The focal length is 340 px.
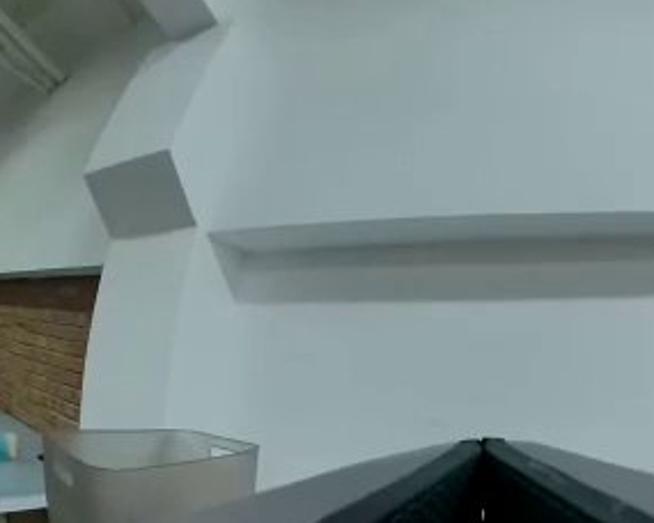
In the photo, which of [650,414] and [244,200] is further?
[244,200]

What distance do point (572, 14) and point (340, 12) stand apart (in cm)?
77.4

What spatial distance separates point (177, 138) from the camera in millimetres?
880

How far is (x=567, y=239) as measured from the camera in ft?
2.26

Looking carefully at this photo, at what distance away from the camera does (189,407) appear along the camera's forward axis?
2.789 feet

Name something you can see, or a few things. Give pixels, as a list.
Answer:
- basket (148, 482)

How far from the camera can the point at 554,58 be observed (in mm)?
704

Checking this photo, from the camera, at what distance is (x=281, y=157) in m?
0.94

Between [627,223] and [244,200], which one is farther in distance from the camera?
[244,200]

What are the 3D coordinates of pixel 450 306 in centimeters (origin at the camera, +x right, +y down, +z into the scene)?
(28.3, 10.7, 77.4)

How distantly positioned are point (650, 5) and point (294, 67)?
46.45 inches

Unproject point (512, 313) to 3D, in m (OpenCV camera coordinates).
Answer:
(0.413, 0.120, 0.703)

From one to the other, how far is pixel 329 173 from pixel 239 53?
55.8 centimetres

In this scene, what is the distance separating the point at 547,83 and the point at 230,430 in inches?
47.94

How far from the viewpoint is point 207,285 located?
3.148 ft

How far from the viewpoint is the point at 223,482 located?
582mm

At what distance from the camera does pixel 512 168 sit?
0.65 m
